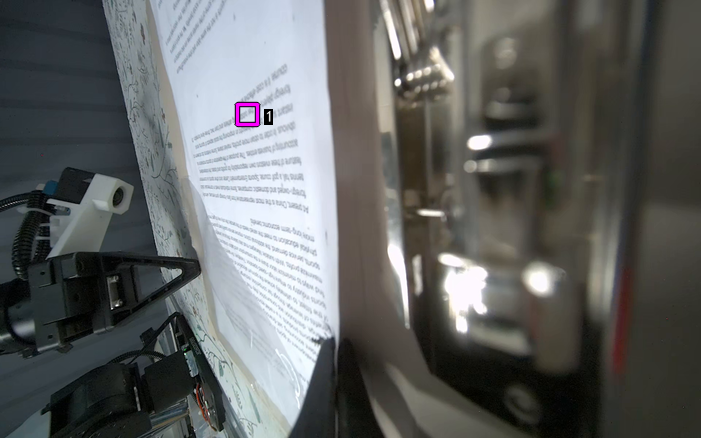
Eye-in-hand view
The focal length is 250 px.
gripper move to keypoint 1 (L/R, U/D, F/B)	left 0.037 m / up 0.076 m / forward 0.050 m
